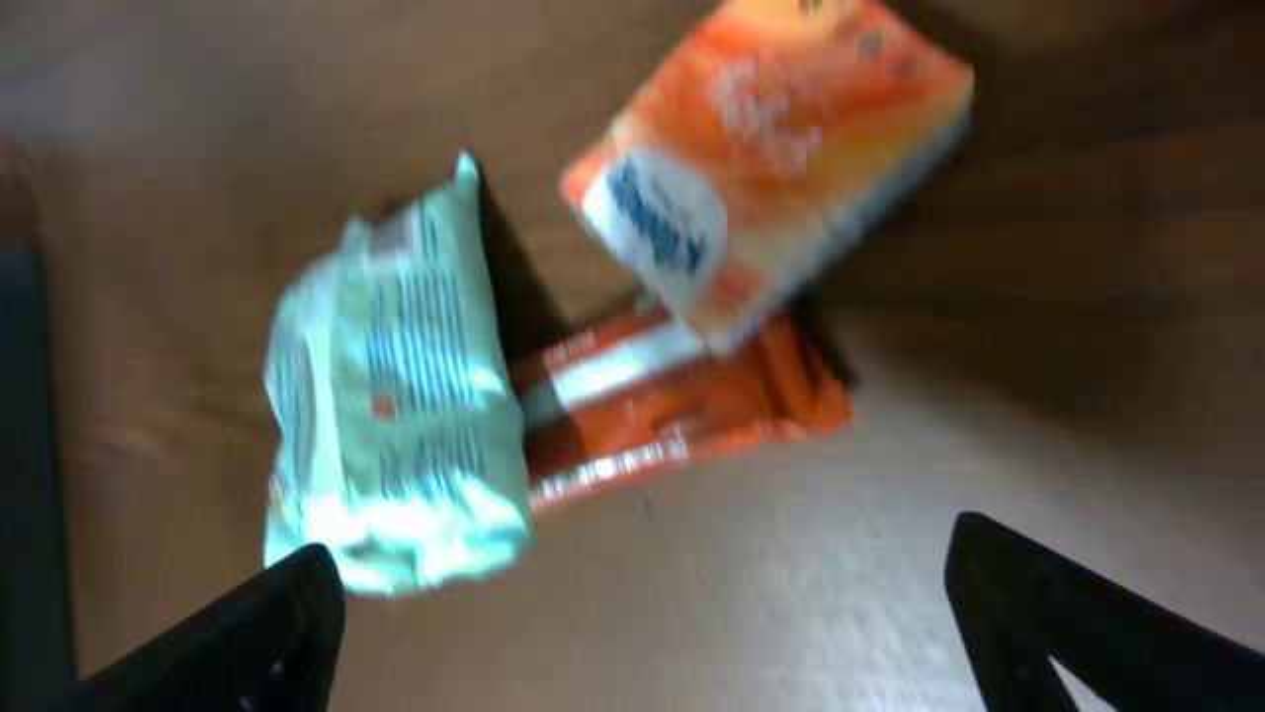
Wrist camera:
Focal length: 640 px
<question>Viewed from the camera, which direction does the orange snack packet at (x=793, y=117) move if it trades places with the pale green packet at (x=402, y=467): right or left?</question>
<answer>Left.</answer>
<question>If a laser pointer's dot moved from the pale green packet at (x=402, y=467) to the orange snack packet at (x=793, y=117) on a screen displaying this picture, would it travel left or right?</question>
<answer>Right.</answer>
<question>Suppose the image is rotated 180 degrees. Which of the pale green packet at (x=402, y=467) or the orange snack packet at (x=793, y=117) would end up nearer the bottom edge?</question>
<answer>The orange snack packet.</answer>
